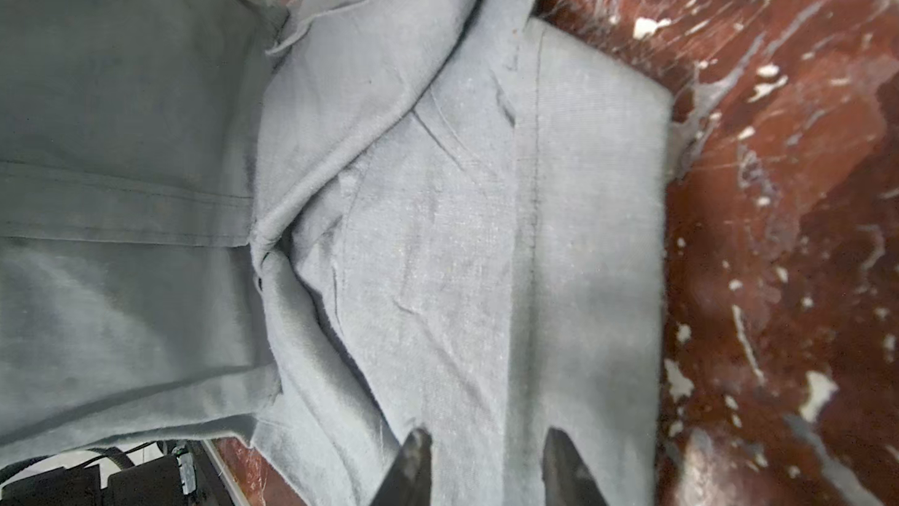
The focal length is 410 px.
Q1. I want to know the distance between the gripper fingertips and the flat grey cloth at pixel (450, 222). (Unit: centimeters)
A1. 7.1

